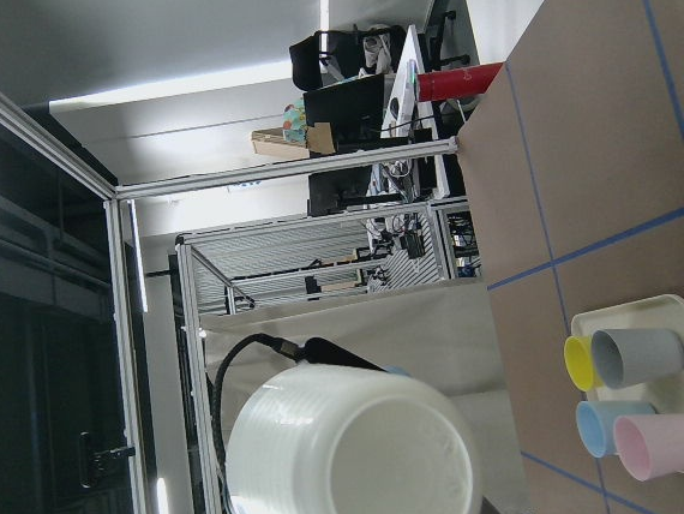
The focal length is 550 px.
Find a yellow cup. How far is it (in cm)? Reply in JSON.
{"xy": [581, 369], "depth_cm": 77.9}
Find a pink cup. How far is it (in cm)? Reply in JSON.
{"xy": [648, 440], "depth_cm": 63.5}
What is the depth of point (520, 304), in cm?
118.5
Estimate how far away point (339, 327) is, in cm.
195.6
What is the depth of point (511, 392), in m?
1.320
